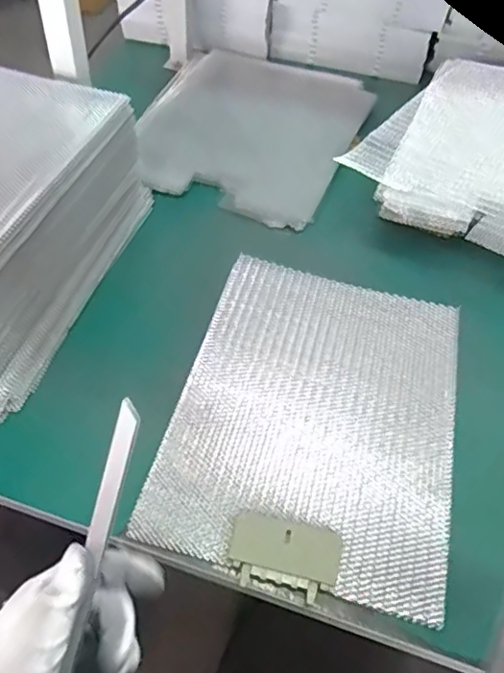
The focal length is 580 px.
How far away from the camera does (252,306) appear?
2.001 feet

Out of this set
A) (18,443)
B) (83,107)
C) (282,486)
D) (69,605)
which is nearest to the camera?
(69,605)

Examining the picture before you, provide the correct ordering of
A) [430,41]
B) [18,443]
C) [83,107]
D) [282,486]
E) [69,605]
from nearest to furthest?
[69,605] → [282,486] → [83,107] → [18,443] → [430,41]

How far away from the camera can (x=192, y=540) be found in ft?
1.507

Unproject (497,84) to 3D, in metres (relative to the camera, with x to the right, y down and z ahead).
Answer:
(0.312, -0.320, 0.741)

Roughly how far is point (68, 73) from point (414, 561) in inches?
23.94

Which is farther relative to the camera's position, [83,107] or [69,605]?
[83,107]

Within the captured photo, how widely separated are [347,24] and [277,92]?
16.8 centimetres

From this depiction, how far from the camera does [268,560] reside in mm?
452

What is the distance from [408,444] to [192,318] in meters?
0.297

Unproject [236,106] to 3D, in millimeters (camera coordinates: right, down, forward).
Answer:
(-22, -329, 827)

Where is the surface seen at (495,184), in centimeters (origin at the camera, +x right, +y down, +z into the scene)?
(25.6, -15.9, 61.2)

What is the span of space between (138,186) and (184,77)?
0.291m

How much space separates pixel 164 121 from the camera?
793 mm

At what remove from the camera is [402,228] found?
0.718 m

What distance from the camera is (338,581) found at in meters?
0.448

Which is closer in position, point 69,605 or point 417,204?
point 69,605

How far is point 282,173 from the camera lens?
0.747 m

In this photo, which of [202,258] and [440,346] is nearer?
[440,346]

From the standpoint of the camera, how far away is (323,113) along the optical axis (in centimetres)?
83.3

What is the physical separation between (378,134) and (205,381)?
1.156ft

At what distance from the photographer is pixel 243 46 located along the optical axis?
92.9 cm

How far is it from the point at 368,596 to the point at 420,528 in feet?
0.236
